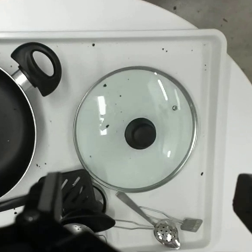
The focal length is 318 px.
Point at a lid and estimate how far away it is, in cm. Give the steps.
Location: (110, 144)
Edges: (135, 66), (135, 191)
Size in pixels = 191 - 66 = 125 px
True size: about 25.5 cm
Depth = focal length * true size / size in pixels = 318 * 25.5 / 125 = 64.9 cm
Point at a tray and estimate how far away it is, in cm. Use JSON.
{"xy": [218, 122], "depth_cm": 64.8}
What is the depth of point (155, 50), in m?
0.614
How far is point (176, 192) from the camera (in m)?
0.689
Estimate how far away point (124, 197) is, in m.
0.675
